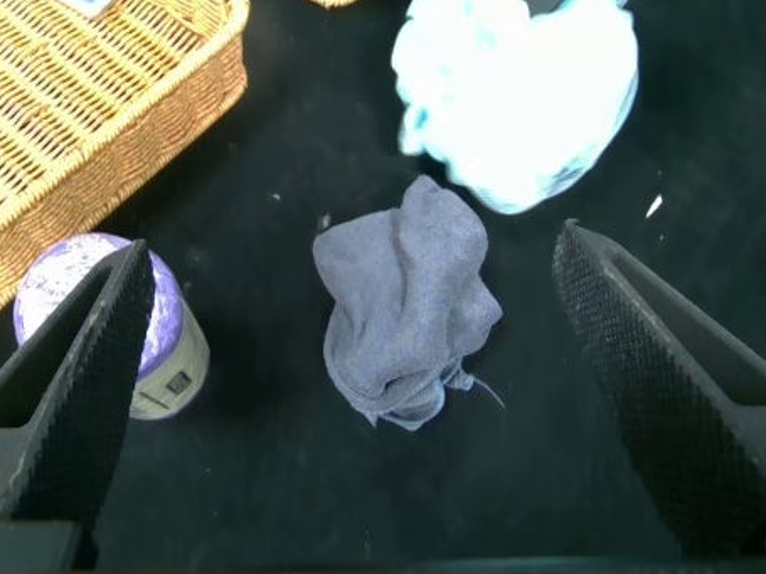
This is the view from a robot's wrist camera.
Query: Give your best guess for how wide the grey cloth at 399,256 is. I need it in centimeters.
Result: My estimate is 9.5 cm.
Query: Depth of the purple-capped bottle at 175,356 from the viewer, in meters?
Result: It's 0.220 m away.
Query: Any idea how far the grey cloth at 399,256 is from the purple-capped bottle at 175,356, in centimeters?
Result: It comes to 12.9 cm.
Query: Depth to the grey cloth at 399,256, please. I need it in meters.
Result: Depth: 0.287 m.
